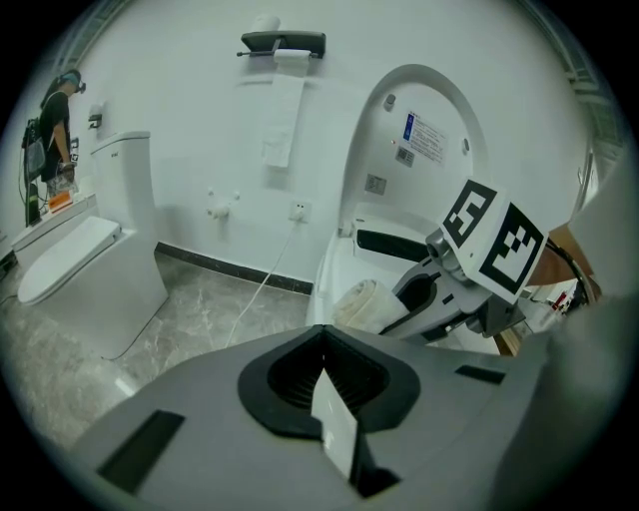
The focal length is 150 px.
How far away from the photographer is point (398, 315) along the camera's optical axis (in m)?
0.14

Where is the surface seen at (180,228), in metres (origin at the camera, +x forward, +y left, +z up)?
(0.664, 0.790, 0.151)

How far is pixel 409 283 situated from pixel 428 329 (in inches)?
2.74

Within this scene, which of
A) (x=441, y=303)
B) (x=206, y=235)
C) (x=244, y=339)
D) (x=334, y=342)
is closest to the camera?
(x=334, y=342)

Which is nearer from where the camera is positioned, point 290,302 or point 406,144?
point 406,144

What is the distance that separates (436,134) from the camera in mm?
276

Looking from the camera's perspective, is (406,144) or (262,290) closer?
(406,144)

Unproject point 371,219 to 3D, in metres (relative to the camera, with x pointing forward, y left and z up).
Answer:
(0.362, -0.131, 0.090)

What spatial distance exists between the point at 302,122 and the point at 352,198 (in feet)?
1.21

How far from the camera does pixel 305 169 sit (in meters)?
0.50

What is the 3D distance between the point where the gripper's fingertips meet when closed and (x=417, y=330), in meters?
0.09

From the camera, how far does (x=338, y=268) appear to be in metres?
0.26

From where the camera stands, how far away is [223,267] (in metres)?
0.77

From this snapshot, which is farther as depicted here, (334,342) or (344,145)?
(344,145)

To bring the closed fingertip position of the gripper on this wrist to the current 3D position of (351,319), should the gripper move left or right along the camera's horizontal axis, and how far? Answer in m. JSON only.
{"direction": "right", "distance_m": 0.025}

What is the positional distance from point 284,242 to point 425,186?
566 mm

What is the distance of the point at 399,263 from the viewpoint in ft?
0.96

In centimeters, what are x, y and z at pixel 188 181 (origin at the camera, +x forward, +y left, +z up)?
(53.2, 62.1, 34.8)

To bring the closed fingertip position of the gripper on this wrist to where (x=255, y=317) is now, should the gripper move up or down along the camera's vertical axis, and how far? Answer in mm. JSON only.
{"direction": "down", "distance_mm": 233}

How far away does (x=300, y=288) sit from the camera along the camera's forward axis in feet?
2.59

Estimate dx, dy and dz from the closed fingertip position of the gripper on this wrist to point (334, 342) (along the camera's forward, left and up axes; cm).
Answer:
(-2.2, -0.2, -0.3)

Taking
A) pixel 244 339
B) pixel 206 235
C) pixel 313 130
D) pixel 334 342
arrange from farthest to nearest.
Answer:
pixel 206 235 > pixel 244 339 > pixel 313 130 > pixel 334 342

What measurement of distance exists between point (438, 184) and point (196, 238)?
3.512ft

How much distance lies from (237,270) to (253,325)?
33.2 centimetres

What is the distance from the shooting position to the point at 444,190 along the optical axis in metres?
0.32

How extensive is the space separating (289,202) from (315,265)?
317 mm

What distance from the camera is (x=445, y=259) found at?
0.12 m
